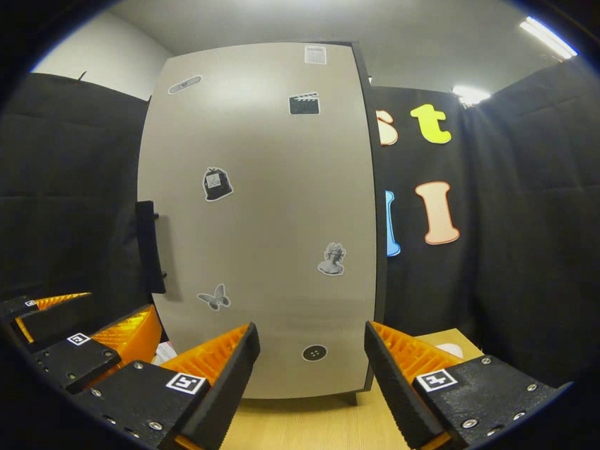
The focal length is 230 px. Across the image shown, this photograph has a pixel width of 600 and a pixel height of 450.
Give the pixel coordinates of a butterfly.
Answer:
(215,299)

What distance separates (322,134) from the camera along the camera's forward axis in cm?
27.8

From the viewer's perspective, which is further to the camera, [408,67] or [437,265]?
[408,67]

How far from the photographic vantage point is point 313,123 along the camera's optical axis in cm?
27.6

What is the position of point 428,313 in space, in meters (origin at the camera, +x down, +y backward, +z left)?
(0.414, -0.750, -0.524)

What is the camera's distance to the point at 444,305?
2.436ft

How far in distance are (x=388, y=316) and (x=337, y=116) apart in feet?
2.68

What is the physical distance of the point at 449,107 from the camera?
2.843ft

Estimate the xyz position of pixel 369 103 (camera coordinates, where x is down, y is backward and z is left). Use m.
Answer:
(-0.205, -0.277, -0.101)

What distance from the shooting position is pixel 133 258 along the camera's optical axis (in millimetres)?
746

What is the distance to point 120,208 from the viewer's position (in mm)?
741

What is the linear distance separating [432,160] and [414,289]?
0.64m

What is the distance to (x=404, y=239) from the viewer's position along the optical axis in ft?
2.68

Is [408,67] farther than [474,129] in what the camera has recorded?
Yes

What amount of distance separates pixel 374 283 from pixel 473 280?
79.5cm

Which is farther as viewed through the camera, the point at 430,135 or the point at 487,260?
the point at 430,135

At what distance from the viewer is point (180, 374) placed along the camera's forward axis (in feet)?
0.22

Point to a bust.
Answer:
[333,259]

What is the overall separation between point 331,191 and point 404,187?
70.2 cm

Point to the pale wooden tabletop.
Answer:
[309,439]
